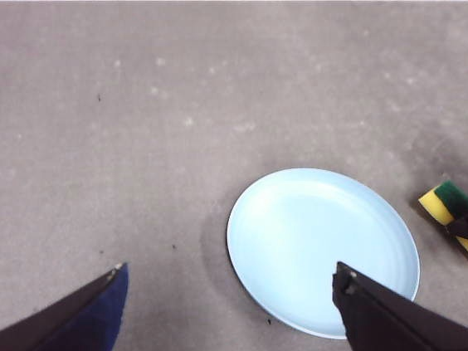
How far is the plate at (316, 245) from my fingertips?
29.4cm

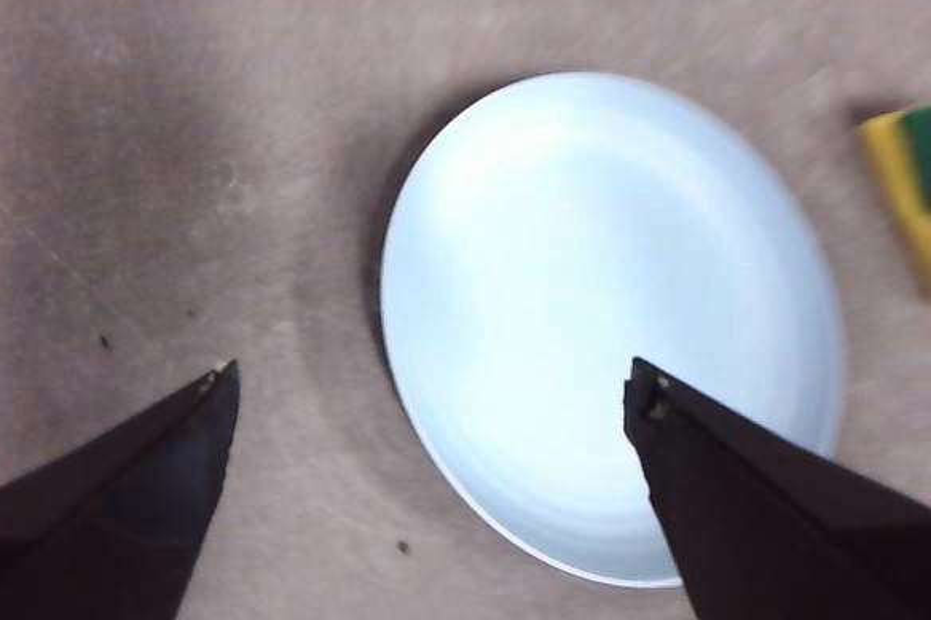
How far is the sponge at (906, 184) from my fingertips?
33.8cm

